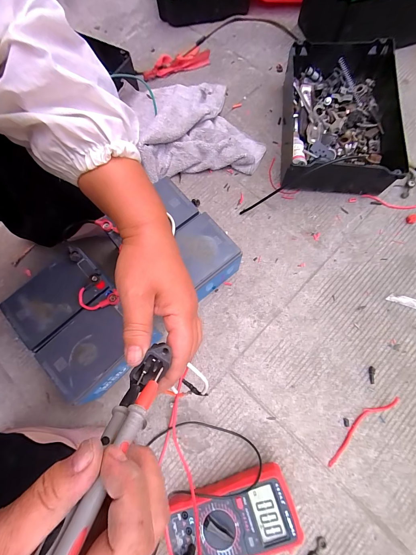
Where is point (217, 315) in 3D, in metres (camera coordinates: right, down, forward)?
(0.018, 0.074, 0.490)

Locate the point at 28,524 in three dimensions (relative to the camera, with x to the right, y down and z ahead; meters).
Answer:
(-0.086, 0.118, 0.121)

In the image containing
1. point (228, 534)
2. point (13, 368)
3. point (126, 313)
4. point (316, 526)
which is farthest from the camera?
point (13, 368)

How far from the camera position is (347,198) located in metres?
0.554

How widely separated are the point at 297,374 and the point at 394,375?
0.169 m

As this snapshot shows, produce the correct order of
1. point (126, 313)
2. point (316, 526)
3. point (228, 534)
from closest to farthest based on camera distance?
point (126, 313) → point (228, 534) → point (316, 526)

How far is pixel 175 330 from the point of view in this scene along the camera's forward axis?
0.210 metres

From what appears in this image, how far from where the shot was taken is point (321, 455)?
16.44 inches

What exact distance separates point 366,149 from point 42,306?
27.50 inches

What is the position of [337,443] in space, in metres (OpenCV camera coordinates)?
(0.213, 0.274, 0.421)

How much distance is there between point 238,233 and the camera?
0.537 meters

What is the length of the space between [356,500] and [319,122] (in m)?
0.721

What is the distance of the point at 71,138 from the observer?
0.208m

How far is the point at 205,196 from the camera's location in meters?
0.566

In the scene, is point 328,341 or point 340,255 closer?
point 328,341

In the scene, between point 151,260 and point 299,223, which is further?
point 299,223

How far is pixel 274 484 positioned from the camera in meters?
0.362

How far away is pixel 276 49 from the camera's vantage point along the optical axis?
0.703m

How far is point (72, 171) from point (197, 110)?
46.9 centimetres

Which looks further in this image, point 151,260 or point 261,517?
point 261,517

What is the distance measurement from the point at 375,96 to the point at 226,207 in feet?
1.431

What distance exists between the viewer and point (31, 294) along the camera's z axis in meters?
0.410

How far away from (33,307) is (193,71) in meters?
0.700
